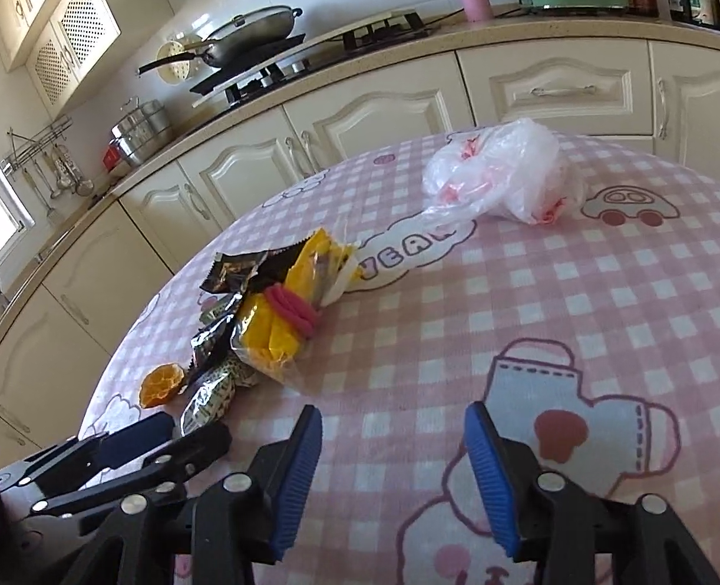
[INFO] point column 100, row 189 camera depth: 148.6 centimetres
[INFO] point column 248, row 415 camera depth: 18.1 centimetres
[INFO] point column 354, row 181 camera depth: 33.5 centimetres
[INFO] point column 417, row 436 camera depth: 13.7 centimetres
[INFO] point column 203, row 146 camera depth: 89.6 centimetres
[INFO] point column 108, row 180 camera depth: 152.9 centimetres
